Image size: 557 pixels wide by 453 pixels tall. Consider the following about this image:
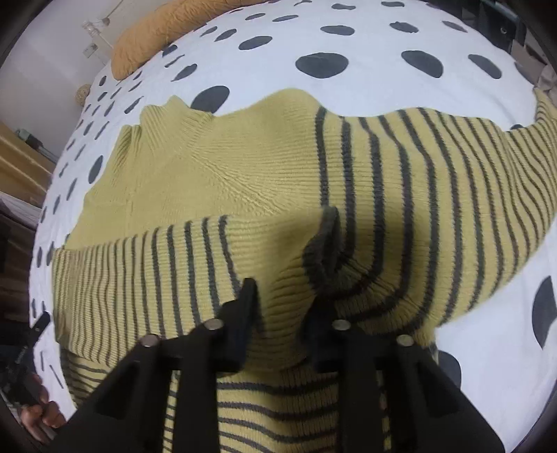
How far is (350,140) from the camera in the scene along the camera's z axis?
0.127m

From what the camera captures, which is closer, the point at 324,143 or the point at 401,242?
the point at 401,242

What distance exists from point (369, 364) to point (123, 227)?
0.867 ft

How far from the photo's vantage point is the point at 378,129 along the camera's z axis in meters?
0.134

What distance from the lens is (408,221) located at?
105 mm

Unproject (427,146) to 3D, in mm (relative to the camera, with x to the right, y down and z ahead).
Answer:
(110, -61, 119)

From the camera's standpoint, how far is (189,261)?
14.5cm

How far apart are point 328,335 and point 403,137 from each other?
0.139 m

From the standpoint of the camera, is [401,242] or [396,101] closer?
[401,242]

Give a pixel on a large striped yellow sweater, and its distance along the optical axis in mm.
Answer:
(244, 195), 159 mm

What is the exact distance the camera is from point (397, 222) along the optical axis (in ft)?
0.351

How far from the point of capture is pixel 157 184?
0.206 metres

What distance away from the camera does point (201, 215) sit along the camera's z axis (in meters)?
0.167

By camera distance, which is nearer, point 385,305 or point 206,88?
point 385,305

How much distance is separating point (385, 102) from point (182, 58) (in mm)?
544

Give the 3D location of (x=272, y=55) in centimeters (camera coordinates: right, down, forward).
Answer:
(-0.6, -28.0, 26.1)

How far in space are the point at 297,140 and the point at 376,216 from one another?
0.263 feet

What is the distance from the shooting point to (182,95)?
0.941 ft
